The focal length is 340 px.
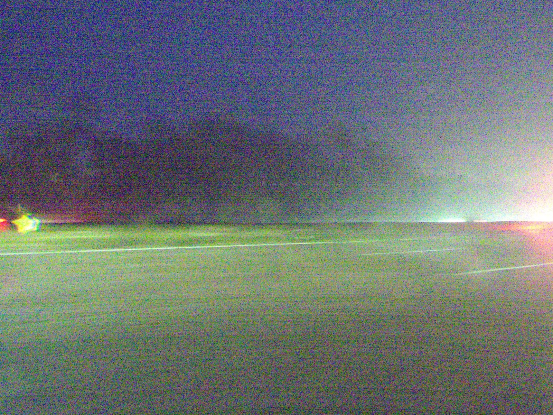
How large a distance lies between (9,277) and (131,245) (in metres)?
5.46

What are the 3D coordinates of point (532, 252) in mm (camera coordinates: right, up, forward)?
(9650, -1620, 12176)

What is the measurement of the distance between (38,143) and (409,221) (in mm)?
24690

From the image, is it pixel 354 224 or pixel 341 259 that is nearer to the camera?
pixel 341 259

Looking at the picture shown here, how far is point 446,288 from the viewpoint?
645 cm

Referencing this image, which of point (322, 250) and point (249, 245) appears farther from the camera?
point (249, 245)

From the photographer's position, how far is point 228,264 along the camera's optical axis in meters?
8.80

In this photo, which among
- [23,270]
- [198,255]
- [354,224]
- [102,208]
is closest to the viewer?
[23,270]

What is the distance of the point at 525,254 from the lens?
37.8ft

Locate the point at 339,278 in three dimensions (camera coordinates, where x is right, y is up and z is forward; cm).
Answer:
(138, -148, 732)

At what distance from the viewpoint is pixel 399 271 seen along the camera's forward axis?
8.14 metres

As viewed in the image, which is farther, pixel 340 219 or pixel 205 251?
pixel 340 219

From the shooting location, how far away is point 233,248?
12136 mm

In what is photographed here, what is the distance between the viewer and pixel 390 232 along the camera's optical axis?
18.7m

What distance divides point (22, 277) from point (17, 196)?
3270 cm

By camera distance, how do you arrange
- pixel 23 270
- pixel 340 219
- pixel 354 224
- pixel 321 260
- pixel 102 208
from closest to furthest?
1. pixel 23 270
2. pixel 321 260
3. pixel 354 224
4. pixel 340 219
5. pixel 102 208

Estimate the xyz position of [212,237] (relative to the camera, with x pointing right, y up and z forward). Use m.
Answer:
(-2.59, -1.16, 14.19)

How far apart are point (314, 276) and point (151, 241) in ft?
25.9

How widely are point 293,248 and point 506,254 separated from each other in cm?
751

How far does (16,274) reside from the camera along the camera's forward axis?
746 cm

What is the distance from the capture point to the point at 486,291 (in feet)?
20.6

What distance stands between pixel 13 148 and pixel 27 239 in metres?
12.1

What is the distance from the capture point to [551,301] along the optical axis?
5497 millimetres
